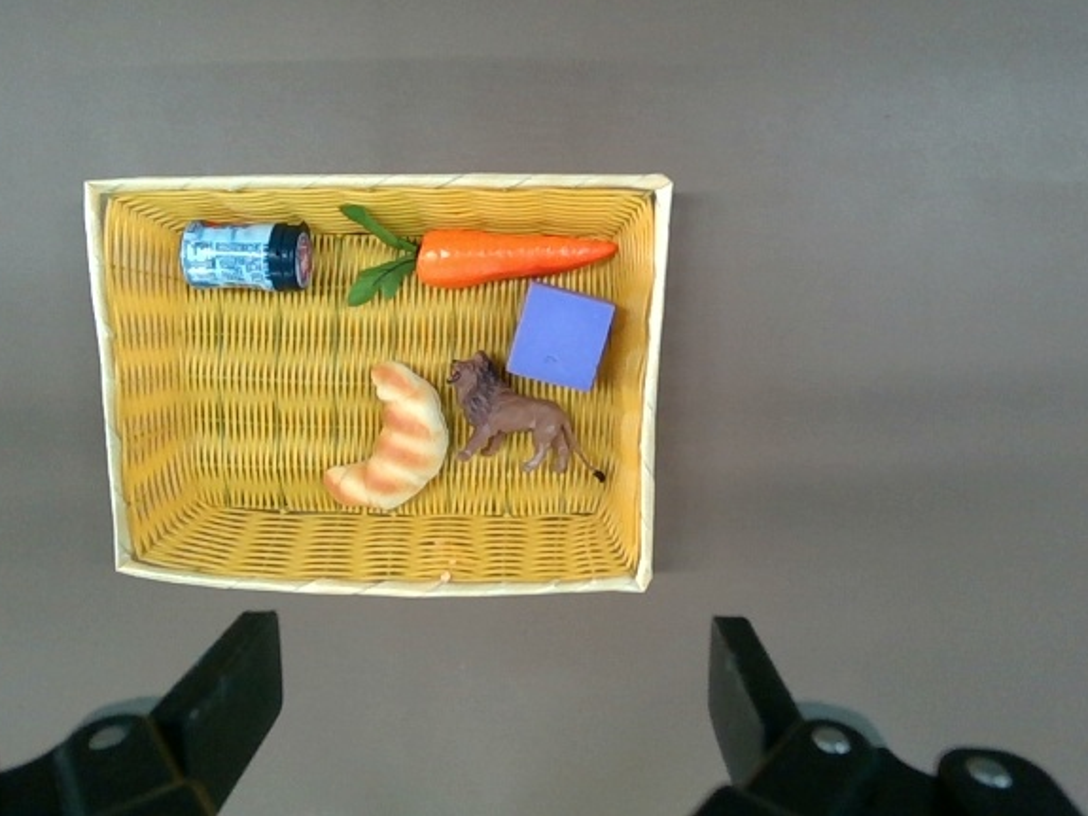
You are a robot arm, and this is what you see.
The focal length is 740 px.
1. width check, the purple block vs 30 mm: is it wider
(Y/N)
Y
2. At what distance from the camera does the purple block appear (mm)? Number only.
495
3. Is the yellow basket small enough across to fit a 200 mm opening? (Y/N)
N
